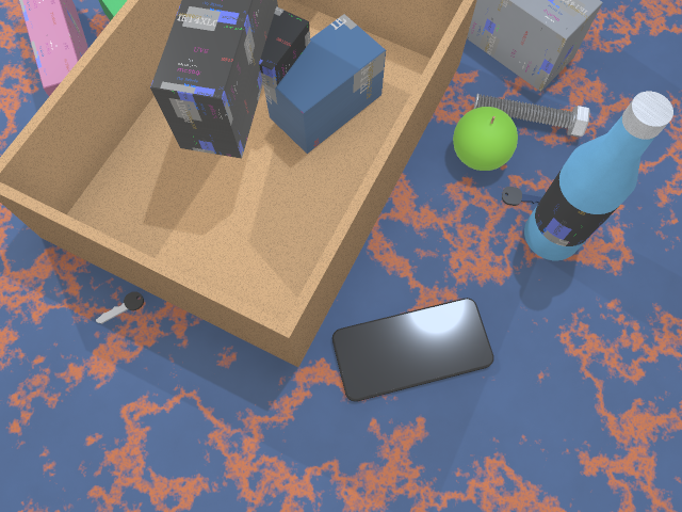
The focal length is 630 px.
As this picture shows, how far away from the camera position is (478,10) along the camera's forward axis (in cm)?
70.3

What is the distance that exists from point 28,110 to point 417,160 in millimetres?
437

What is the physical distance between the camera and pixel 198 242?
2.152 feet

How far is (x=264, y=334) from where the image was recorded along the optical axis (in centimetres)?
53.7

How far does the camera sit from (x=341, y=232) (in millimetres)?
533

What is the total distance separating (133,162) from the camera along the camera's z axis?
68.9 centimetres

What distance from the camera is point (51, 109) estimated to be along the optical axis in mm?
577

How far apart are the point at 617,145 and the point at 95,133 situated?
49.5cm

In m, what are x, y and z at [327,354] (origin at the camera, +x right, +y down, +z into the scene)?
(-0.013, 0.096, 0.617)

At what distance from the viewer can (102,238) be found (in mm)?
531

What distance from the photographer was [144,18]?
25.27 inches

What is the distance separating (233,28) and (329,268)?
8.60 inches

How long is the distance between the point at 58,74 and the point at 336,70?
0.273 m

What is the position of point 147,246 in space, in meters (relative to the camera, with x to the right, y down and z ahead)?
(-0.198, -0.009, 0.654)

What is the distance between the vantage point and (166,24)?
68.1 cm

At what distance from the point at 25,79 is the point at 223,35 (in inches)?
12.86

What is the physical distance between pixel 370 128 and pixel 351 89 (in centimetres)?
6.3

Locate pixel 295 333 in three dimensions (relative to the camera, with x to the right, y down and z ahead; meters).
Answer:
(-0.037, 0.063, 0.518)
